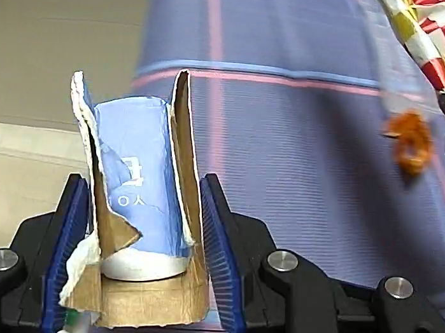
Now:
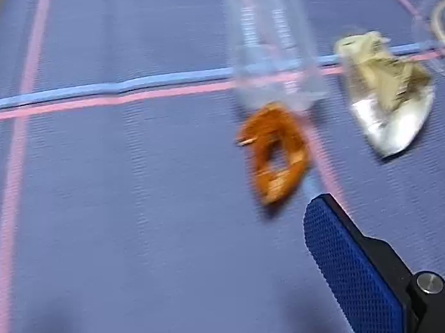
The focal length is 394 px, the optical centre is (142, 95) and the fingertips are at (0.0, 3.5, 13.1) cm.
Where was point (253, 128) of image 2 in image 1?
[399, 124]
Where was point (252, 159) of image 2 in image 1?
[392, 148]
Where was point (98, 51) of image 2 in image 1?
[270, 42]
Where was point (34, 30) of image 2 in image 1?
[211, 11]
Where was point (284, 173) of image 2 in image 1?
[418, 162]
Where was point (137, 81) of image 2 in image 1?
[307, 73]
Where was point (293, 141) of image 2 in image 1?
[422, 141]
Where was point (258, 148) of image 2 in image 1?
[398, 141]
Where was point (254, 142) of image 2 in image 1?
[398, 136]
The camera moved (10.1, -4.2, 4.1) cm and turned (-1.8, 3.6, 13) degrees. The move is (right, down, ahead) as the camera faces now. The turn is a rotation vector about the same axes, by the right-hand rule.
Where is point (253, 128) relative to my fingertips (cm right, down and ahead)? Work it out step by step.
Match in image 1: (399, 124)
Lens distortion: too large to triangulate
Estimated depth ≈ 19.3 cm
Right of the camera ≈ 5.6 cm
Down from the camera ≈ 1.6 cm
From the fingertips = (right, down, depth) - fingertips = (5.6, 1.6, 19.3) - (0.0, 3.5, 13.1) = (5.6, -1.9, 6.2) cm
Between the fingers? no
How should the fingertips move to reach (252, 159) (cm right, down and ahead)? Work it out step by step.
Match in image 1: (392, 148)
Lens distortion: too large to triangulate
Estimated depth ≈ 18.5 cm
Right of the camera ≈ 5.4 cm
Down from the camera ≈ 3.1 cm
From the fingertips = (right, down, depth) - fingertips = (5.4, 3.1, 18.5) - (0.0, 3.5, 13.1) = (5.4, -0.4, 5.4) cm
Between the fingers? no
